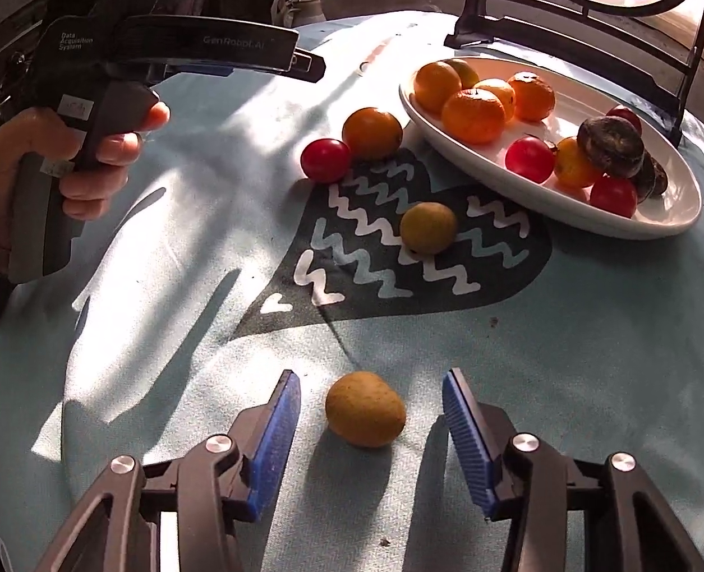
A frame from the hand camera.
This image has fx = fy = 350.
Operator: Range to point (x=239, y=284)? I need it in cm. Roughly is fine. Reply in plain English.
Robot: From where the picture was taken, point (x=239, y=284) is about 16 centimeters away.
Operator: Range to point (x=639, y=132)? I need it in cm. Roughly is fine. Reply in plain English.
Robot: Point (x=639, y=132) has a depth from the camera of 21 centimeters.
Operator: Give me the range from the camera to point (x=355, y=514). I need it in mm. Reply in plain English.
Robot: In camera coordinates, point (x=355, y=514) has a depth of 100 millimeters.
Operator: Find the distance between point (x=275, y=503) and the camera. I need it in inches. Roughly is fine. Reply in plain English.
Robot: The camera sees point (x=275, y=503) at a depth of 4 inches.
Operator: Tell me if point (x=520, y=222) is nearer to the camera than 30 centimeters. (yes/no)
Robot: Yes
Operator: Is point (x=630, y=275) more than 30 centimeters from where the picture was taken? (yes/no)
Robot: No
